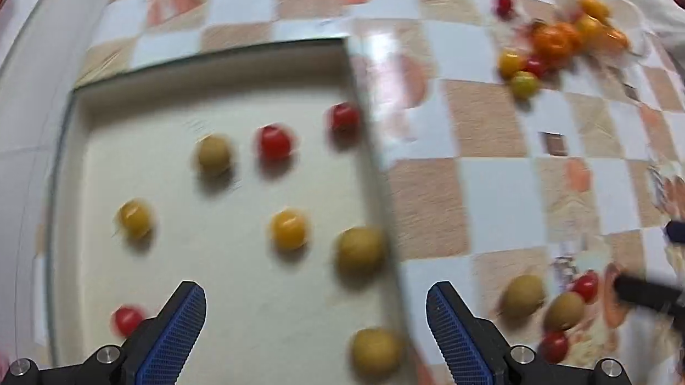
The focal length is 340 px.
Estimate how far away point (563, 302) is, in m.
0.166
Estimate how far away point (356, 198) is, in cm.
20.5
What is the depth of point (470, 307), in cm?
18.6
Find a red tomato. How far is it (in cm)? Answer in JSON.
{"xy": [274, 140], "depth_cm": 19.6}
